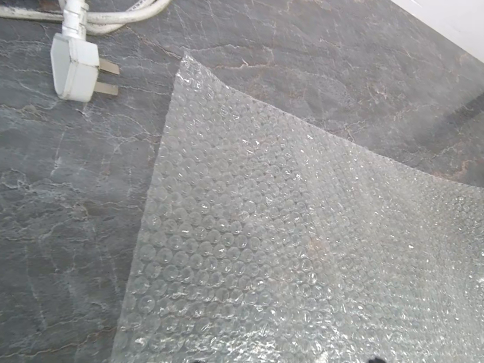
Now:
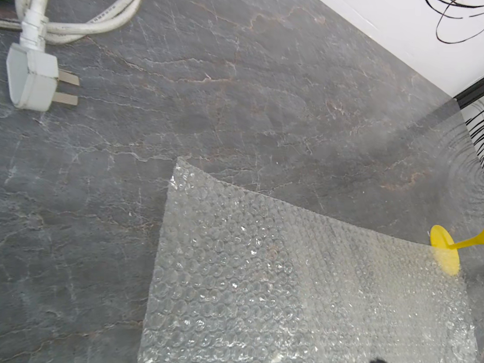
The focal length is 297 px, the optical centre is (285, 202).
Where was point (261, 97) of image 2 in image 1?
[300, 82]
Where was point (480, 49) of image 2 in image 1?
out of view
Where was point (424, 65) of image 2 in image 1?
[474, 43]
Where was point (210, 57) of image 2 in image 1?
[247, 42]
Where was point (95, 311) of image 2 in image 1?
[138, 304]
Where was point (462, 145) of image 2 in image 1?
out of view
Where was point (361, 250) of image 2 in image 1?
[408, 244]
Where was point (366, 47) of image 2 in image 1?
[409, 26]
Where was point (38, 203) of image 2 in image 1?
[82, 194]
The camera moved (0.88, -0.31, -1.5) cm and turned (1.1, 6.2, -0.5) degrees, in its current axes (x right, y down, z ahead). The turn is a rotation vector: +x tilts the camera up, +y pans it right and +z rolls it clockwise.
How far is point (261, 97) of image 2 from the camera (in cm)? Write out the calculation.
Match in image 1: (300, 82)
Lens distortion: small, but non-square pixels can throw off triangulation
Estimated depth: about 32.9 cm
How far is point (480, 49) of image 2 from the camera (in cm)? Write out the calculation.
Match in image 1: out of view, so can't triangulate
Estimated depth: about 68.8 cm
